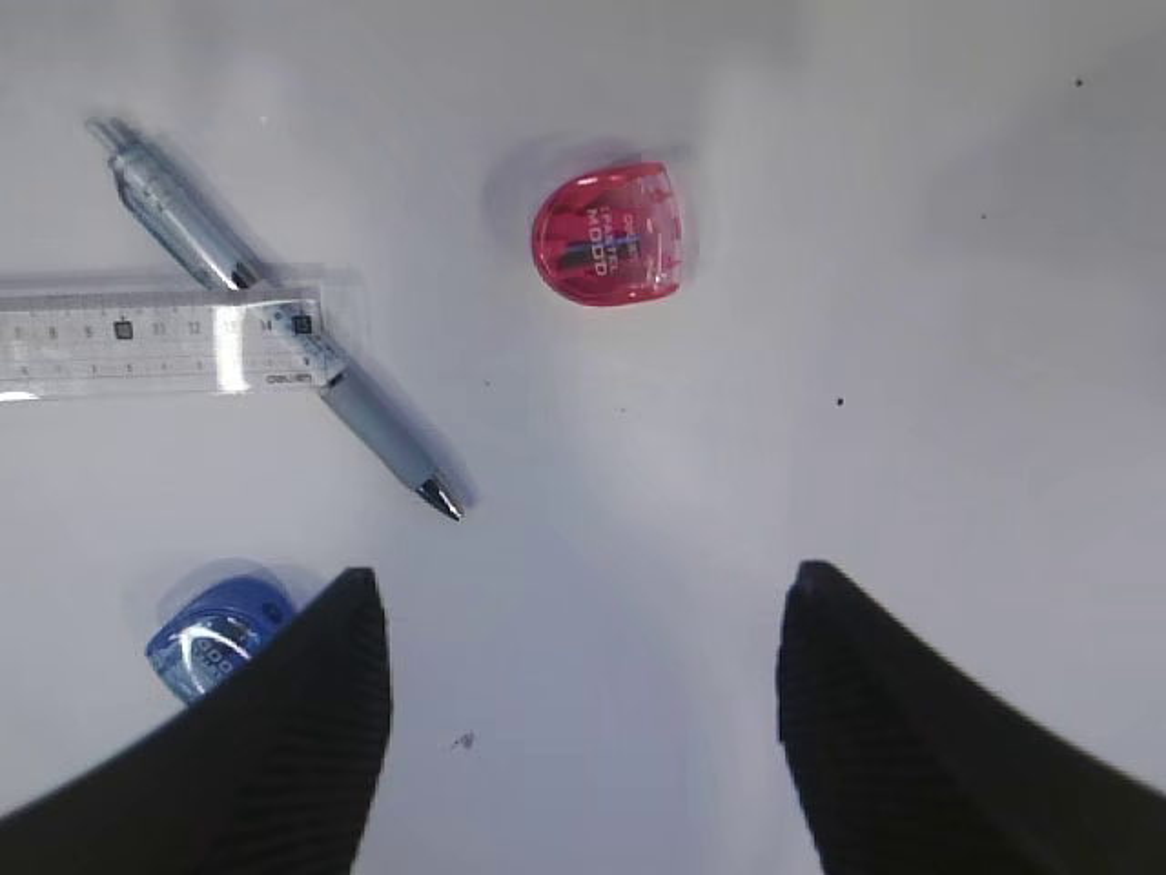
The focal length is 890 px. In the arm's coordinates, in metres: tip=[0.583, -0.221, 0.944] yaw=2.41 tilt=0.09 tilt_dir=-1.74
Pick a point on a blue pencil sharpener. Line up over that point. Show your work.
Blue pencil sharpener: pixel (232, 620)
Spot straight below the gripper: (593, 317)
Gap right in the picture ~ -0.105 m
Gap up in the picture ~ -0.086 m
Picture right, in the arm's axes = (cos(yaw), sin(yaw)) = (cos(2.41), sin(2.41)) = (-0.744, 0.668)
Picture up, in the arm's axes = (-sin(yaw), cos(yaw)) = (-0.668, -0.744)
Move = gap right * picture right + gap up * picture up = -0.105 * (-0.744, 0.668) + (-0.086) * (-0.668, -0.744) = (0.136, -0.006) m
New position = tip + move = (0.583, -0.221) + (0.136, -0.006) = (0.719, -0.227) m
Length of the move = sqrt(0.136**2 + (-0.006)**2) = 0.136 m
Lined up to begin with (within 0.02 m)? 0.136 >= 0.02, so no
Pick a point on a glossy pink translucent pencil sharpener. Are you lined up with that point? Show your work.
Glossy pink translucent pencil sharpener: pixel (605, 241)
Spot straight below the gripper: (593, 317)
Gap right in the picture ~ 0.003 m
Gap up in the picture ~ 0.025 m
Picture right, in the arm's axes = (cos(yaw), sin(yaw)) = (cos(2.41), sin(2.41)) = (-0.744, 0.668)
Picture up, in the arm's axes = (-sin(yaw), cos(yaw)) = (-0.668, -0.744)
Move = gap right * picture right + gap up * picture up = 0.003 * (-0.744, 0.668) + 0.025 * (-0.668, -0.744) = (-0.019, -0.017) m
New position = tip + move = (0.583, -0.221) + (-0.019, -0.017) = (0.564, -0.238) m
Length of the move = sqrt((-0.019)**2 + (-0.017)**2) = 0.025 m
Lined up (within 0.02 m)? 0.025 >= 0.02, so no
